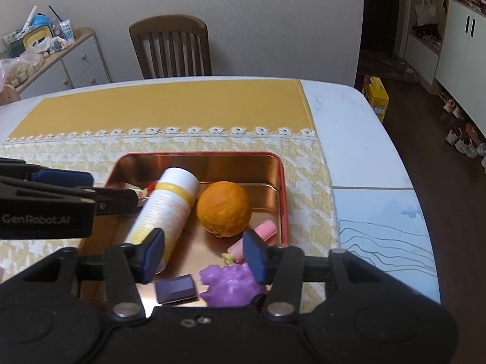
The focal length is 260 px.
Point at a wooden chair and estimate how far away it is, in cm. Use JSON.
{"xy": [172, 47], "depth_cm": 108.5}
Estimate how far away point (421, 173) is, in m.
1.132
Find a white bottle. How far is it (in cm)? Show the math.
Position in the image: (165, 211)
Endpoints: (144, 205), (184, 227)
Apparent span = √((184 − 144)² + (227 − 205)²) = 46 px
Physical span ≈ 4.5 cm
Distance from the camera = focal length × physical span / apparent span = 260 × 4.5 / 46 = 25.4 cm
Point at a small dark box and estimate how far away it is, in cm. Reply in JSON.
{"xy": [174, 289], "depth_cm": 21.8}
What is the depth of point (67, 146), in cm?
43.6
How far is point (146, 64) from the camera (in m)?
1.199
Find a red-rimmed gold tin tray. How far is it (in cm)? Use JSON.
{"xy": [196, 154], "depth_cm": 28.1}
